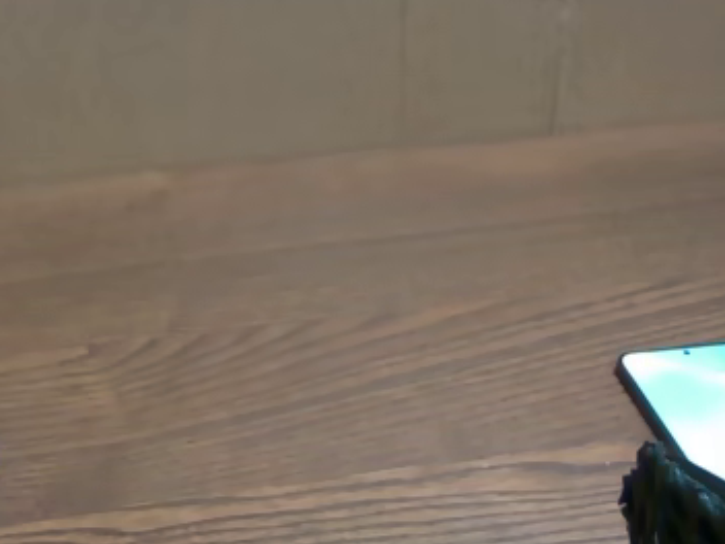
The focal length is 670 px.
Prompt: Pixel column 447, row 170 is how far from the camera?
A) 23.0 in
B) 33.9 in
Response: A

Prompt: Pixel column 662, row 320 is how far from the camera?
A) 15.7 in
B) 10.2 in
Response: A

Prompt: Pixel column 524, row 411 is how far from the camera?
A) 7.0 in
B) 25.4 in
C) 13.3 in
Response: C

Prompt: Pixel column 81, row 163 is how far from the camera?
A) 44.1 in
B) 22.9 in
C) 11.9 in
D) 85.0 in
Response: B

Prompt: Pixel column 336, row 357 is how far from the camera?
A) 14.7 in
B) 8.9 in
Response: A

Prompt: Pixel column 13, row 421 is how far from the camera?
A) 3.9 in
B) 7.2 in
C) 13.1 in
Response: C

